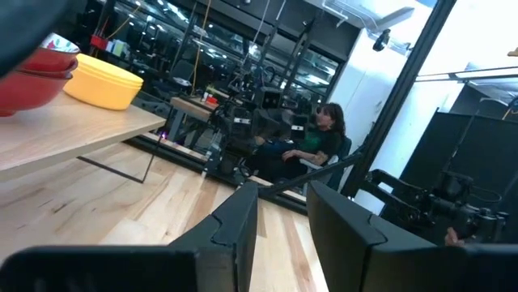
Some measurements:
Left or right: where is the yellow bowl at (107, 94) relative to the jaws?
left
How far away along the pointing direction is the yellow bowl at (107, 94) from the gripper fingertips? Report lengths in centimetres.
31
